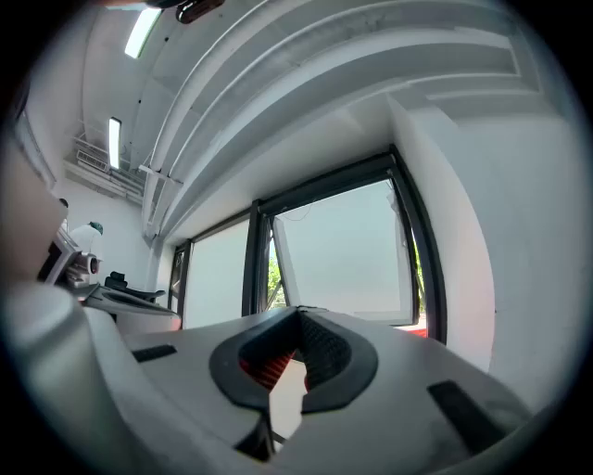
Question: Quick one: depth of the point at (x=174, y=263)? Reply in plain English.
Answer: It's 86.5 inches away.

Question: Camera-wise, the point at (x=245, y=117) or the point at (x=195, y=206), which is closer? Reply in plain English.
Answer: The point at (x=245, y=117) is nearer the lens.

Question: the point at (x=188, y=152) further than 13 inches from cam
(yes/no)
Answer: Yes.

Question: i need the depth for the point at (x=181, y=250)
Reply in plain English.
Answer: Looks like 81.3 inches.

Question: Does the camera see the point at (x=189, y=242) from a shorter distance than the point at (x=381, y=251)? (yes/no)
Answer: No.

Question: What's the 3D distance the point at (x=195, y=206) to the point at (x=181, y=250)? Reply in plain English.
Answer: Around 63.3 inches, point to point.

